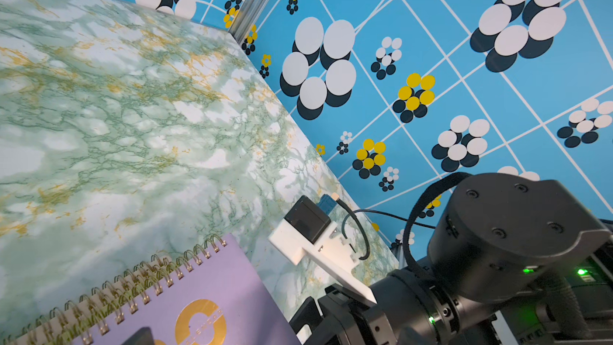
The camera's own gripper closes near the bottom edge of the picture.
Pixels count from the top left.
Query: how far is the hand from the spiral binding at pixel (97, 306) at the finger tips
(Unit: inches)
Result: about 6.1 inches
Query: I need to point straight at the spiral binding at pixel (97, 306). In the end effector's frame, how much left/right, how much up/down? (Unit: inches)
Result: left by 5.0 inches, then down by 2.3 inches
